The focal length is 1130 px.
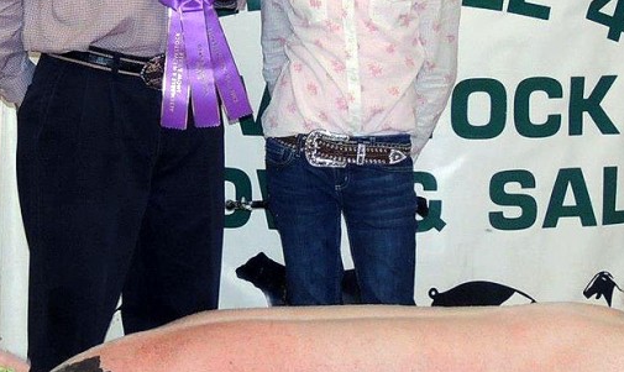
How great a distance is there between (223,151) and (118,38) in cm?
34

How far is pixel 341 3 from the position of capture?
8.56 feet

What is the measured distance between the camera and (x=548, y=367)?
1.64 m

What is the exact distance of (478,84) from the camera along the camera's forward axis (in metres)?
3.22

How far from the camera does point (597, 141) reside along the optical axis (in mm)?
3295

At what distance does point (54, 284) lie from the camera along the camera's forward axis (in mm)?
2343

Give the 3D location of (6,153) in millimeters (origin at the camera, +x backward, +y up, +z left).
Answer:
(-3254, 92, 872)

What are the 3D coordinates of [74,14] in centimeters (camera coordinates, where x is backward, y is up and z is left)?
(-237, 36, 49)

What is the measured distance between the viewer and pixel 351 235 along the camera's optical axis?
268cm

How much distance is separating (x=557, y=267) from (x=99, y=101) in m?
1.57

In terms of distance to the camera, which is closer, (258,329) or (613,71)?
(258,329)

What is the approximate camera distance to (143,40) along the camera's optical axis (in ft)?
7.96

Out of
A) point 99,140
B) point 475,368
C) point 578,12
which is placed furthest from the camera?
point 578,12

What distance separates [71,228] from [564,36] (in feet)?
5.26

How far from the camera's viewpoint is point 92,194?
7.62ft

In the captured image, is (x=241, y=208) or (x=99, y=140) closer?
(x=99, y=140)

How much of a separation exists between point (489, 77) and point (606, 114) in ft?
1.23

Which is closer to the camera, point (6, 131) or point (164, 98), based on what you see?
point (164, 98)

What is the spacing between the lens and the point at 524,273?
3306 mm

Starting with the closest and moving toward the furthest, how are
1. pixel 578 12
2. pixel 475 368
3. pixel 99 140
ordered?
pixel 475 368
pixel 99 140
pixel 578 12

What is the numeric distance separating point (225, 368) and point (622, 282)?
6.63 ft

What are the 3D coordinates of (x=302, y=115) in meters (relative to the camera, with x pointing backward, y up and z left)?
(-2.63, 0.16, 0.02)

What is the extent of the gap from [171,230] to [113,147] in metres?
0.23
